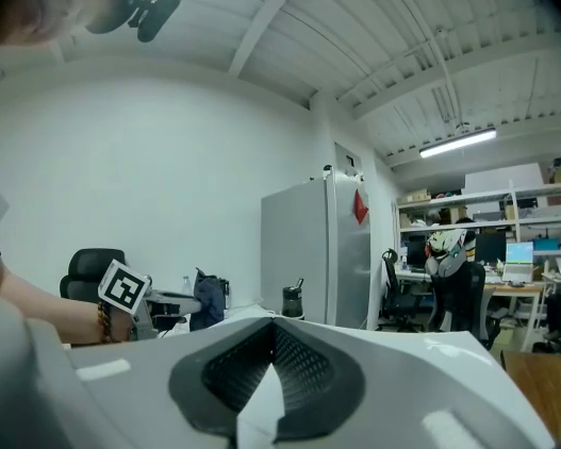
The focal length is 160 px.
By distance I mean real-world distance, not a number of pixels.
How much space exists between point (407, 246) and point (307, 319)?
247.4 cm

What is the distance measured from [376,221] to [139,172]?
221.9cm

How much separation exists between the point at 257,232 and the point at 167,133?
0.937m

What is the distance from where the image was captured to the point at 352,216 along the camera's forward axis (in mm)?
778

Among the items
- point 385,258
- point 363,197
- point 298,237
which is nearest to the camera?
point 298,237

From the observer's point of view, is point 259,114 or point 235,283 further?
point 259,114

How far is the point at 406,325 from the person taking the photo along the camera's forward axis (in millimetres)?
1532

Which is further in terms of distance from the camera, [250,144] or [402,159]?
[402,159]

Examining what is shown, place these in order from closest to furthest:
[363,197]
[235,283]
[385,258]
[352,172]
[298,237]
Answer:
[298,237]
[363,197]
[235,283]
[352,172]
[385,258]

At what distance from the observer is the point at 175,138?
90.2cm

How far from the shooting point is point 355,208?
80.8 cm

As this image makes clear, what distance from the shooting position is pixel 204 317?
0.288 m

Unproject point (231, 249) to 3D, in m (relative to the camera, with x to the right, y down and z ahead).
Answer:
(-0.329, 0.166, 1.038)

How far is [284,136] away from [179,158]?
3.071 ft

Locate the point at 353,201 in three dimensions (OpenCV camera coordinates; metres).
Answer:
(0.385, -0.124, 0.806)

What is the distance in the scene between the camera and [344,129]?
161.2cm

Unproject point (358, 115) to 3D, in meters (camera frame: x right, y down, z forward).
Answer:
(0.979, -1.391, 1.743)

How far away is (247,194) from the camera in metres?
1.152

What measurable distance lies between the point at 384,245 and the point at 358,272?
1.912m

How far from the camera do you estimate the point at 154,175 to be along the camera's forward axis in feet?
2.691

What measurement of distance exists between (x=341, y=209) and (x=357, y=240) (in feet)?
0.740

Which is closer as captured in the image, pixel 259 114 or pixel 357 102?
pixel 259 114

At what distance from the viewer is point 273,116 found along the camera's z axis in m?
1.372
